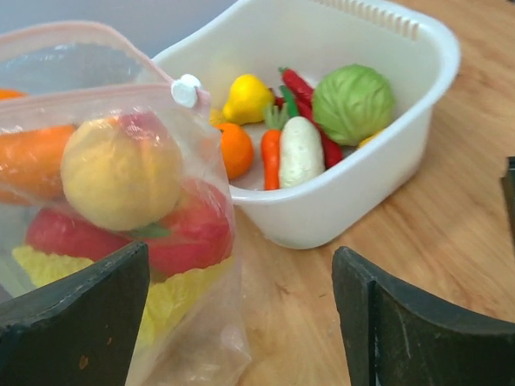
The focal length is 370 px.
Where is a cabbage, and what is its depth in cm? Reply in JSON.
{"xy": [352, 96], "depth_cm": 42.7}
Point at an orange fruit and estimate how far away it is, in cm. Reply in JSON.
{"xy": [236, 147], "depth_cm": 48.9}
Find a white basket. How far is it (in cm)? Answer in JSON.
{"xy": [306, 35], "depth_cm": 53.8}
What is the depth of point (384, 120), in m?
0.444
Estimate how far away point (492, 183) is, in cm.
41.5
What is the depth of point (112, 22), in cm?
74.9
